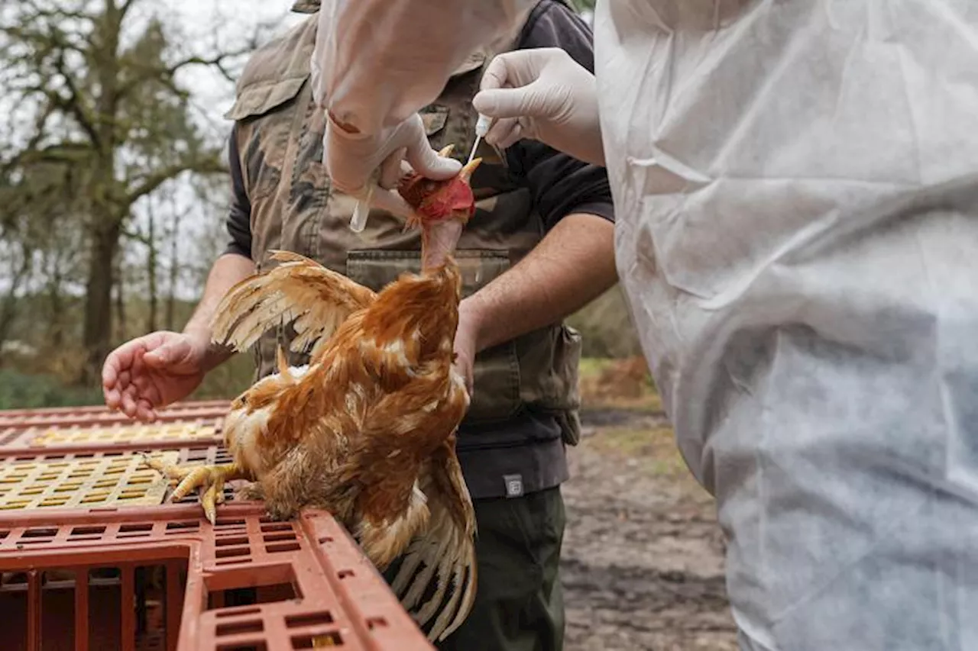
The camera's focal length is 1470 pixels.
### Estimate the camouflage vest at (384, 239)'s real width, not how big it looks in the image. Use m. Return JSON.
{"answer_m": 0.52}

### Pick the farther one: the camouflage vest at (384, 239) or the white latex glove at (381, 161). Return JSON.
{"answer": "camouflage vest"}

